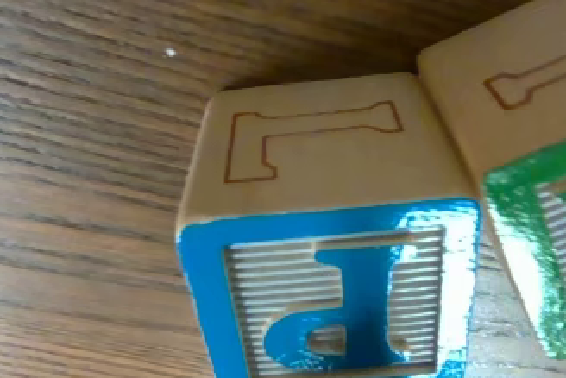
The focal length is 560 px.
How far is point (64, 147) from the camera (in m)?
0.082
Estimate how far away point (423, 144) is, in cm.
6.0
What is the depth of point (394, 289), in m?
0.058
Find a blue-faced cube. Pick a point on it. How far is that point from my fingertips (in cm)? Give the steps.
Where the fingertips would meet: pixel (306, 372), depth ~ 9.5 cm
Blue-faced cube: pixel (328, 223), depth ~ 5.3 cm
Forward = object depth - fingertip depth = 5.3 - 9.5 = -4.2 cm
Right of the fingertips ~ 0.3 cm
Down from the fingertips ~ -2.9 cm
Straight-line distance = sqrt(forward**2 + right**2 + down**2) = sqrt((-4.2)**2 + 0.3**2 + (-2.9)**2) = 5.1 cm
